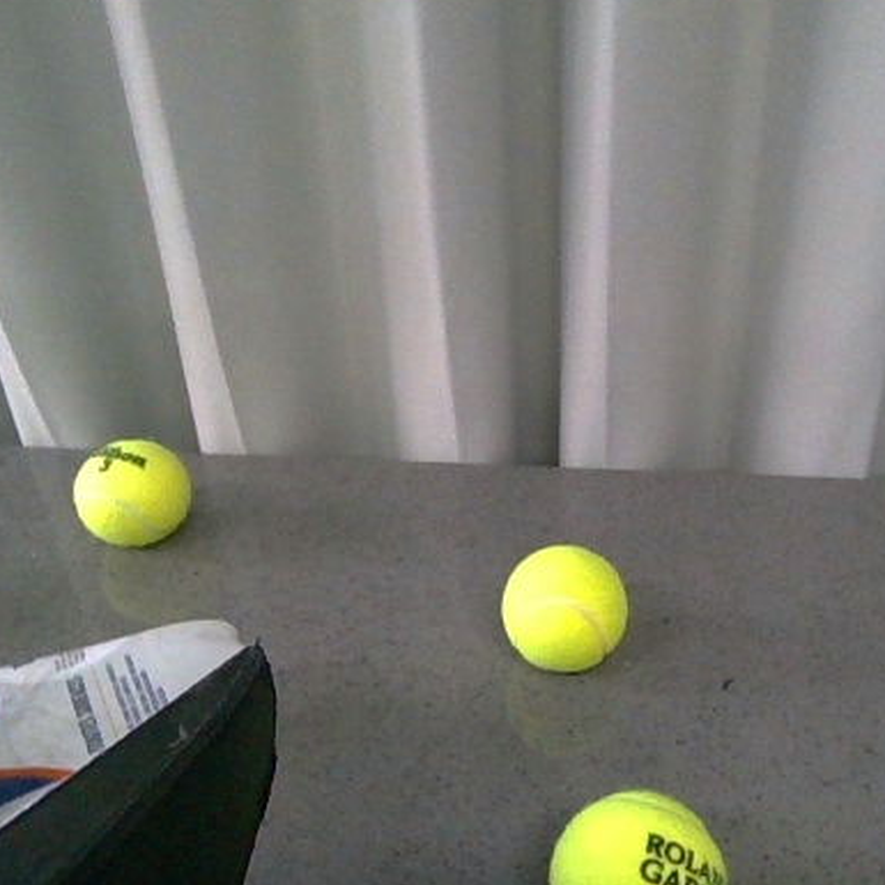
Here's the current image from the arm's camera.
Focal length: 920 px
[request] I'm the arm. In my wrist camera, how far is the tennis ball above or below where I'm pointing?
1. down 0.221 m
2. up 0.221 m
[reply] 1.
[request] The tennis ball: how far in front of the fingers, along the direction the hand points?
1. 0.133 m
2. 0.065 m
[reply] 1.
